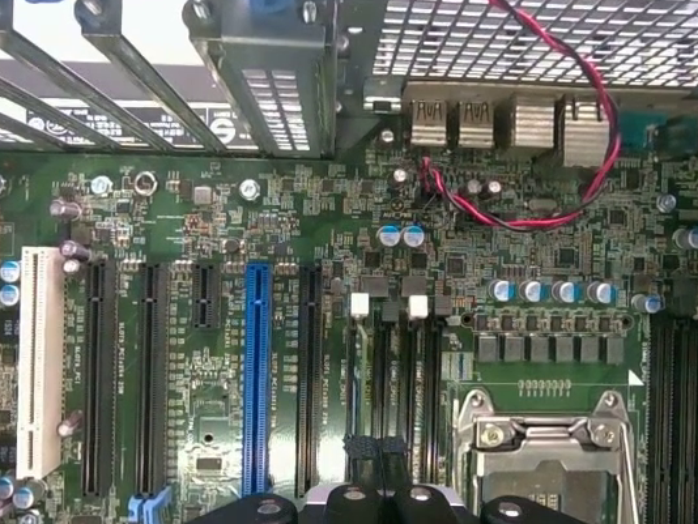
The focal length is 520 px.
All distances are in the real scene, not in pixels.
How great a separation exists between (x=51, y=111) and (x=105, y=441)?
12.6 cm

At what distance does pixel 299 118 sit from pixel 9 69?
0.238 feet

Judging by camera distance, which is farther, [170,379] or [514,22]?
[170,379]

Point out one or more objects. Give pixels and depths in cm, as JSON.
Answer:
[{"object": "processor socket", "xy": [548, 452], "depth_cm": 20.3}]

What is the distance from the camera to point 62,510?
0.668 ft

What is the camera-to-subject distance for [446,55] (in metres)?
0.154

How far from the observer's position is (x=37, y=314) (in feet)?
0.627

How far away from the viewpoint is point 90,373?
0.655ft

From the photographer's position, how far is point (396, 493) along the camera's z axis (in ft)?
0.347

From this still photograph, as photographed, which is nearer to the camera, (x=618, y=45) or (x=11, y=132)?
(x=618, y=45)

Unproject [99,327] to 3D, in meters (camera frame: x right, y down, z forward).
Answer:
(-0.097, 0.025, 0.199)

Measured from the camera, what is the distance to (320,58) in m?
0.104

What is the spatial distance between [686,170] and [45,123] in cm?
24.6

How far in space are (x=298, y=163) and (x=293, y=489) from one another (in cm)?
13.1

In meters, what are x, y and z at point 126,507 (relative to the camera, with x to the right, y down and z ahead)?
(-0.089, 0.099, 0.205)

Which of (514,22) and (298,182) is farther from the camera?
(298,182)

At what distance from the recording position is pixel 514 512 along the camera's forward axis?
3.64 inches

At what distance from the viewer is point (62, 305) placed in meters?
0.202
